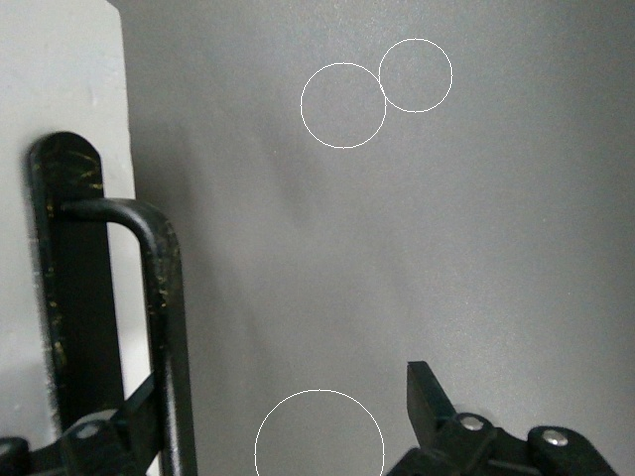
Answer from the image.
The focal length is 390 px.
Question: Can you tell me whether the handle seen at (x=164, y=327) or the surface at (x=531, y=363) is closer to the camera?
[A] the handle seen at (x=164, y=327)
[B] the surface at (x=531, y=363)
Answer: A

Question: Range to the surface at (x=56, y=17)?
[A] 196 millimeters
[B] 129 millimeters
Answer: B

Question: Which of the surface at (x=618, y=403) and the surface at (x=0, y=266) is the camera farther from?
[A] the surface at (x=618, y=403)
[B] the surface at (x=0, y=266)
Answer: A

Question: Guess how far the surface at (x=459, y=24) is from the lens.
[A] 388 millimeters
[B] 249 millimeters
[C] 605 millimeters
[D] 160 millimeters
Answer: B

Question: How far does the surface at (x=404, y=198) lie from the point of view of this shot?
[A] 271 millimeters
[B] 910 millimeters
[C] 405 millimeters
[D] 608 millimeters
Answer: A

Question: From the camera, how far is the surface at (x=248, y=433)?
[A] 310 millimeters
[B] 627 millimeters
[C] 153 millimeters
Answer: A

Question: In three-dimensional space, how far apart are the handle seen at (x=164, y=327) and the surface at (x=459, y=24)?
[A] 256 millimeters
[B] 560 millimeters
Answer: A

